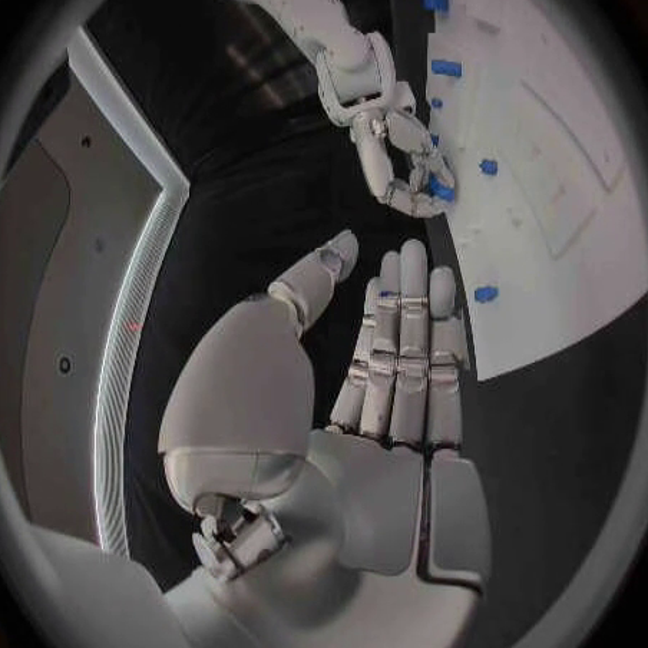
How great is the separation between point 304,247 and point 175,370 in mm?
895

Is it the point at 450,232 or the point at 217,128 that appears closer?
the point at 450,232

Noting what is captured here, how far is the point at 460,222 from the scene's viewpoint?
24.4 cm

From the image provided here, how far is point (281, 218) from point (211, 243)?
519mm

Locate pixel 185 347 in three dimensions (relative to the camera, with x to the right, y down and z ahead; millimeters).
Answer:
(-768, 107, 920)

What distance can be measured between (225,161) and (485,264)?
1.846 meters

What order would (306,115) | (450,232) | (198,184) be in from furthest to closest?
(198,184) → (306,115) → (450,232)

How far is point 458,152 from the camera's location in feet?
0.674

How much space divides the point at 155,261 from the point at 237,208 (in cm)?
82.3

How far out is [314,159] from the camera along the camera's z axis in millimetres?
1034

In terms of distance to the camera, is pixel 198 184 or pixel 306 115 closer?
pixel 306 115

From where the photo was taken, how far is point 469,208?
0.211 meters

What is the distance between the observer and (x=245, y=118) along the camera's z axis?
1.059 m

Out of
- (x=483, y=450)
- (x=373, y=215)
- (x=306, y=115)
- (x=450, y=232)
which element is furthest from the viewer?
(x=306, y=115)

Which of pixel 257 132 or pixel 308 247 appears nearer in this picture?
pixel 308 247

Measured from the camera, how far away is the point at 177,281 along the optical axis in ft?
3.640

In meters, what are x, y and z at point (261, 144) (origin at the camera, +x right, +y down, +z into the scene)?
(-0.480, -1.117, 1.221)

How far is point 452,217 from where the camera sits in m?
0.273

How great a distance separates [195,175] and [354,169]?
1506mm

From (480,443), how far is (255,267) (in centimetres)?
97.8

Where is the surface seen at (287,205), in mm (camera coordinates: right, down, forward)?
(-197, -516, 978)

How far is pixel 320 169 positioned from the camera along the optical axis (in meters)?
0.993

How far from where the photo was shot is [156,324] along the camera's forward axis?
105.4 cm
